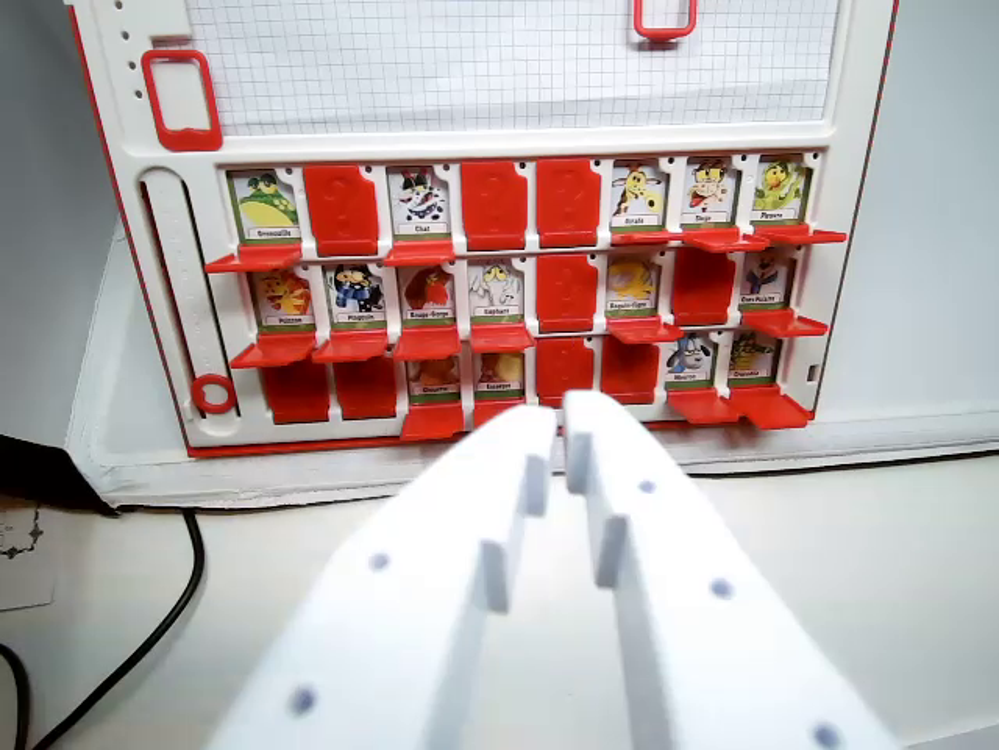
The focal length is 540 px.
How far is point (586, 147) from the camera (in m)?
0.225
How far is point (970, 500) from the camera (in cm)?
29.1
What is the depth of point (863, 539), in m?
0.279
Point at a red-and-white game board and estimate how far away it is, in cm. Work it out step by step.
Pixel: (515, 235)
Edges: (128, 227), (846, 227)
Apparent size = 846 − 128 = 718 px
Actual size ≈ 31.2 cm
Distance = focal length × actual size ÷ apparent size = 540 × 31.2 ÷ 718 = 23.5 cm
